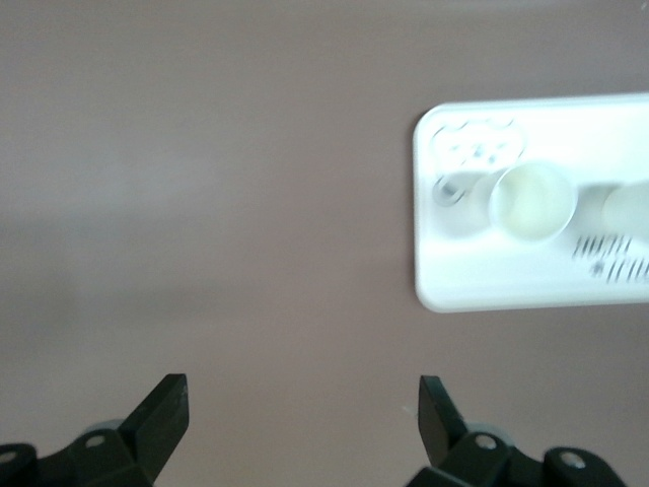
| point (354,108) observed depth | 0.418 meters |
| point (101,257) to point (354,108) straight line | 0.329 meters |
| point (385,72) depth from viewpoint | 0.412 meters |
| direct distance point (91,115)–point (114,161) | 0.054 meters |
